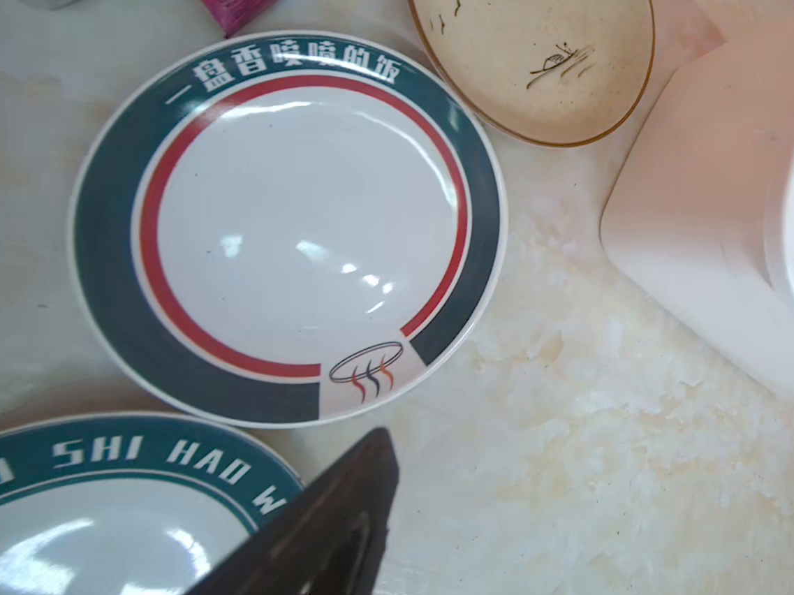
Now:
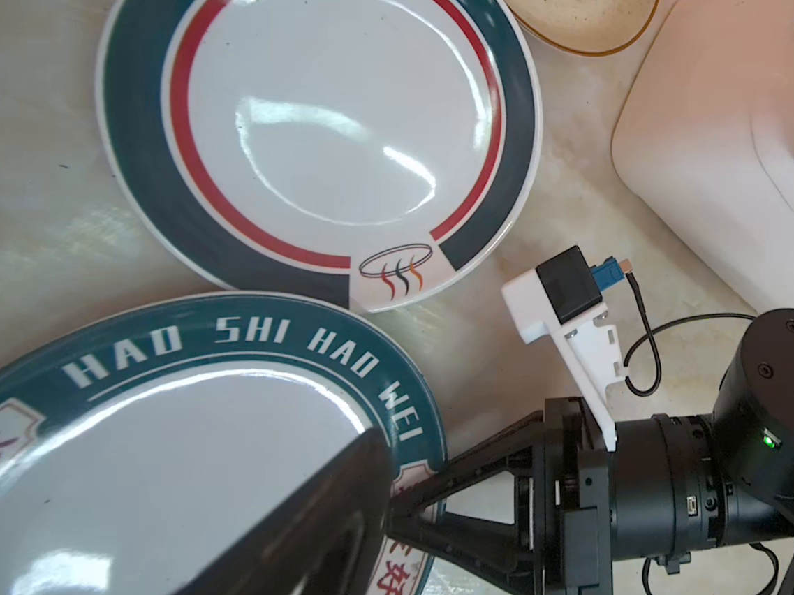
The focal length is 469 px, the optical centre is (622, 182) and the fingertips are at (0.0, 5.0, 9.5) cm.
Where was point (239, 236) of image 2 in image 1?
[205, 356]
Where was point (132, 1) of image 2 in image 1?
[104, 148]
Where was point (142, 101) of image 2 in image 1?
[113, 237]
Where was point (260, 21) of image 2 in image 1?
[227, 149]
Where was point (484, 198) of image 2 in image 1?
[452, 292]
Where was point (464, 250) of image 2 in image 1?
[433, 345]
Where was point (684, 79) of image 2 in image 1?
[668, 168]
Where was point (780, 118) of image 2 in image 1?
[745, 242]
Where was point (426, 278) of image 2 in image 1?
[397, 377]
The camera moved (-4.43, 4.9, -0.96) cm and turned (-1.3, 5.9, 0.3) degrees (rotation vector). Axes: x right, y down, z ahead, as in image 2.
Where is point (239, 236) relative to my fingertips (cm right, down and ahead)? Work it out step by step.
Same point in image 1: (205, 356)
Lens distortion: small
With the camera's turn undone = (205, 356) rotated by (1.3, -5.9, -0.3) degrees = (115, 364)
Parallax in y = 364 - 236 = 128 px
Pixels from centre = 364 - 182 = 182 px
Depth = (focal length * move down - pixels from centre * move ahead) / parallax = (469 * 4.9 - 182 * (-0.96)) / 128 = (2298.1 - (-174.72)) / 128 = 2472.82 / 128 = 19.3 cm
Right of the camera = (x - centre x) * depth / focal length = (239 - 622) * 19.3 / 469 = -15.8 cm
Down from the camera = (y - centre y) * depth / focal length = (236 - 182) * 19.3 / 469 = 2.2 cm
From the fingertips = (right, down, depth) - fingertips = (-15.8, 2.2, 19.3) - (0.0, 5.0, 9.5) = (-15.8, -2.8, 9.8) cm
Between the fingers? no
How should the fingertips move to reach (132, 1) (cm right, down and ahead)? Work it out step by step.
Same point in image 1: (104, 148)
Lens distortion: small
With the camera's turn undone = (104, 148) rotated by (1.3, -5.9, -0.3) degrees = (-19, 135)
Parallax in x = -19 - 132 = -151 px
Pixels from centre = -19 - 622 = -641 px
Depth = (focal length * move right - pixels from centre * move ahead) / parallax = (469 * (-4.43) - (-641) * (-0.96)) / (-151) = (-2077.67 - 615.36) / (-151) = -2693.03 / (-151) = 17.8 cm
Right of the camera ≈ -18.6 cm
Down from the camera ≈ -6.5 cm
From the fingertips = (right, down, depth) - fingertips = (-18.6, -6.5, 17.8) - (0.0, 5.0, 9.5) = (-18.6, -11.5, 8.3) cm
Between the fingers? no
